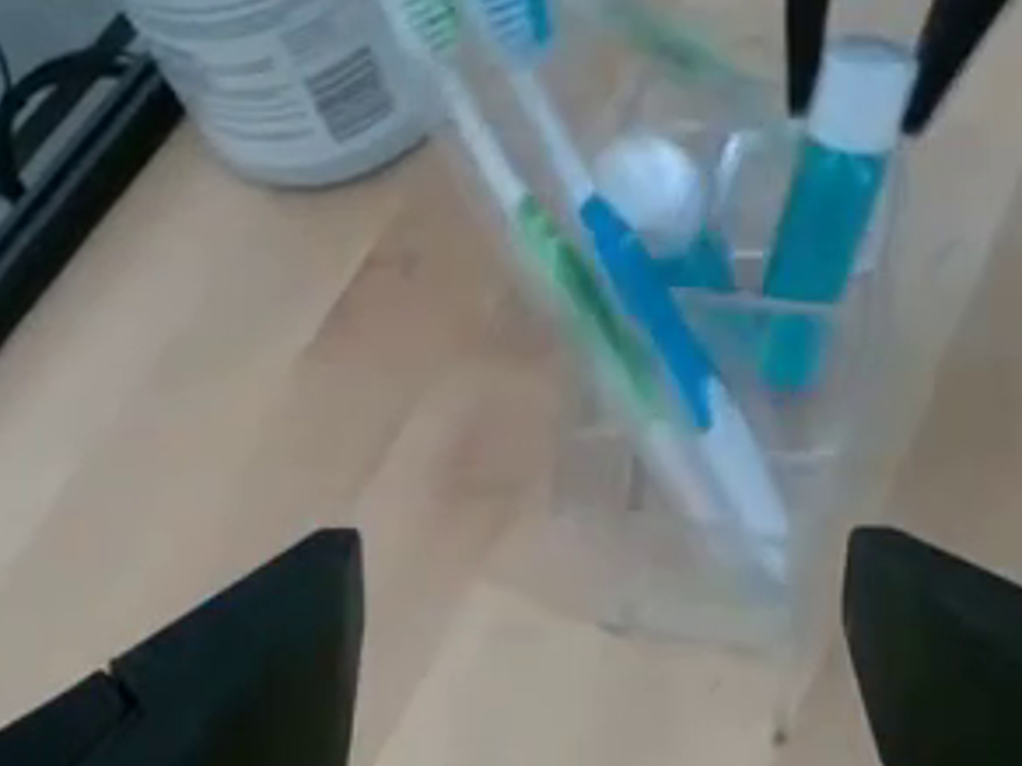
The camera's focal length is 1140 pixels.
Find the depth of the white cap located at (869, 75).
~24.8 cm

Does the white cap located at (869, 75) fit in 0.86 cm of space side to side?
no

